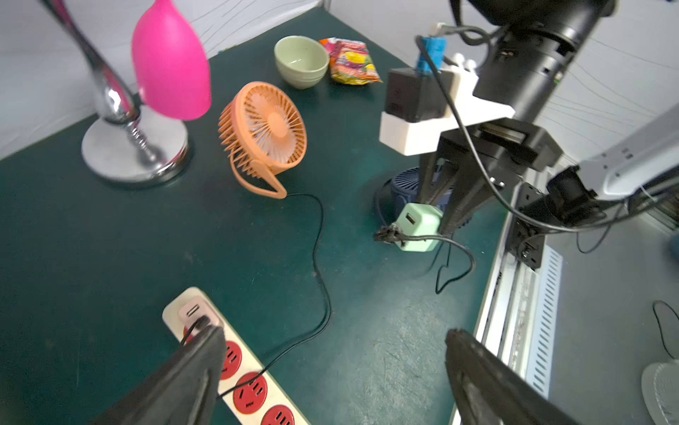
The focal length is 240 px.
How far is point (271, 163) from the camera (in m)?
0.339
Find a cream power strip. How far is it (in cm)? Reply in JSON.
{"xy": [260, 403], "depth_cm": 26.0}
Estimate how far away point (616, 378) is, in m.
0.403
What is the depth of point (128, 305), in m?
0.298
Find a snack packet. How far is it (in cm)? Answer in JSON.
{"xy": [352, 68], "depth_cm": 54.2}
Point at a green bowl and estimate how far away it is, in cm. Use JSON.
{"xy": [302, 58], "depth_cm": 53.3}
